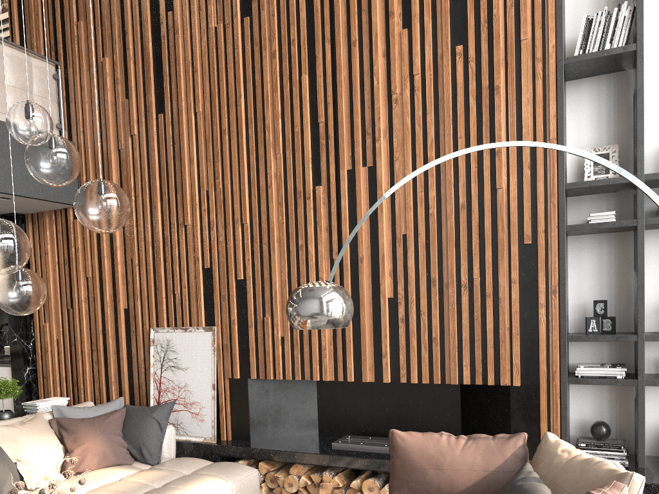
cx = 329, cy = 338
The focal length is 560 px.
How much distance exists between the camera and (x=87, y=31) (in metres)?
5.26

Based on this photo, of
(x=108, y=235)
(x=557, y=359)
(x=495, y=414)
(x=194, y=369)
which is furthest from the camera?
(x=108, y=235)

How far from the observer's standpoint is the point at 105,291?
5355mm

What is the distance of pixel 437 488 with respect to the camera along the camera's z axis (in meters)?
2.97

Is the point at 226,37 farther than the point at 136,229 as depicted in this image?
No

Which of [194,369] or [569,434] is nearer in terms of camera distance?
[569,434]

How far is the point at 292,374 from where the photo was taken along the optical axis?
15.1 ft

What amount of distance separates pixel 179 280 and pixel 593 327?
3.38m

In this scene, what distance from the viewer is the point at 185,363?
4.97 metres

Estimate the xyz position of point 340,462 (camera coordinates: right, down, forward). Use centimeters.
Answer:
(8, 94, 426)

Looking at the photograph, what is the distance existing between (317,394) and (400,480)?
202cm

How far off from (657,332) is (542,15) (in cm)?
221

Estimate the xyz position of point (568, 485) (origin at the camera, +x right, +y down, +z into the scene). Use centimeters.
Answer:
(107, 66, 252)

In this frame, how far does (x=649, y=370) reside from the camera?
3.93 m

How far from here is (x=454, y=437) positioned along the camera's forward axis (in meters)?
3.11

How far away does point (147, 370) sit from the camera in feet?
17.1

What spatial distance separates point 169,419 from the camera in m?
5.03

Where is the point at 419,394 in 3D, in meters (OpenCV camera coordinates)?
(0.73, 0.46, 4.61)

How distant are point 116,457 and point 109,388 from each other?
3.81ft

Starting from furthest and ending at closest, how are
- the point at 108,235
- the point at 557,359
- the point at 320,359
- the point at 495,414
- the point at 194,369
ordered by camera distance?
the point at 108,235 → the point at 194,369 → the point at 320,359 → the point at 495,414 → the point at 557,359

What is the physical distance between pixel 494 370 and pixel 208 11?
371 cm

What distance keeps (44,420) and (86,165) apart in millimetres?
2469

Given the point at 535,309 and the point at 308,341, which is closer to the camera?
the point at 535,309
